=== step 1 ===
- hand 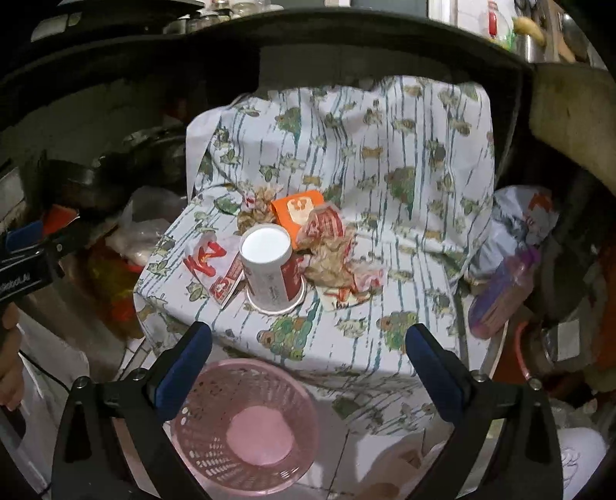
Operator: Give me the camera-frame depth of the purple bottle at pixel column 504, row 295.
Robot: 38 centimeters.
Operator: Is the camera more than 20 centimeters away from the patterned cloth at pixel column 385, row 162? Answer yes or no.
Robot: Yes.
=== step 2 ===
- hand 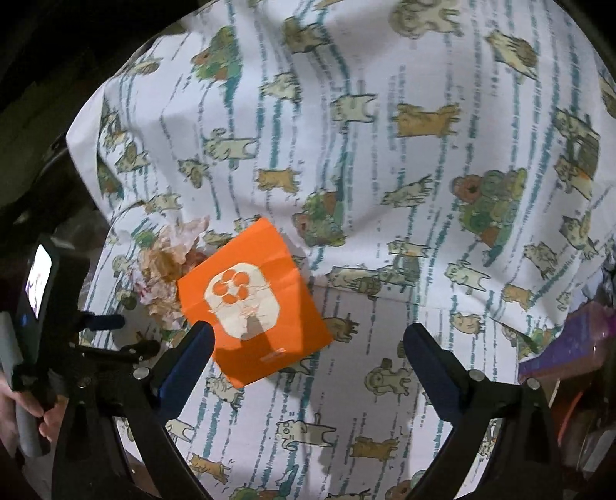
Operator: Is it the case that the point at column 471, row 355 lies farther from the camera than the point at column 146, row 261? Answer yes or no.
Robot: Yes.
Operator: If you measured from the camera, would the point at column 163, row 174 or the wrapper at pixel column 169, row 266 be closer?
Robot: The wrapper at pixel column 169, row 266.
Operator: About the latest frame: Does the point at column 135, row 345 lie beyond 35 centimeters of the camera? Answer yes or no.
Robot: No.
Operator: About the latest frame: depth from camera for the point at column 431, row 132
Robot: 11 centimeters.
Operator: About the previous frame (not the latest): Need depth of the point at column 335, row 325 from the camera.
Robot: 31 centimeters.
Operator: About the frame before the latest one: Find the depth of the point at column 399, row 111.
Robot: 34 centimeters.
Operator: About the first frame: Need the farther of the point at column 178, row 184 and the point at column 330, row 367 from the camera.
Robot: The point at column 178, row 184.
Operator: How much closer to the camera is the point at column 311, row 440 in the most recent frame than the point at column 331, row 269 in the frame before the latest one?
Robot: 16 centimeters.
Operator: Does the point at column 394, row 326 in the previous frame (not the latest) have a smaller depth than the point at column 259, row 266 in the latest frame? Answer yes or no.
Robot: No.
